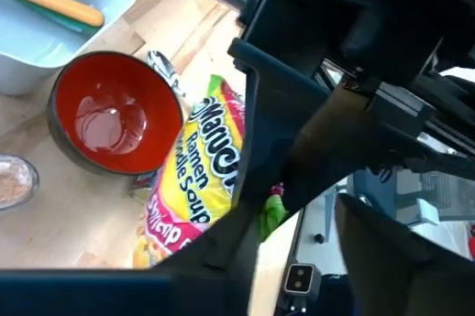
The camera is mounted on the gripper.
fingertip advance needed to reach the small spice jar: 8 centimeters
fingers-to-pale tub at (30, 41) vertical offset, gripper frame: 6 centimeters up
the small spice jar offset from gripper (L/R): 19 centimeters left
the pale tub L/R of the jaws: Left
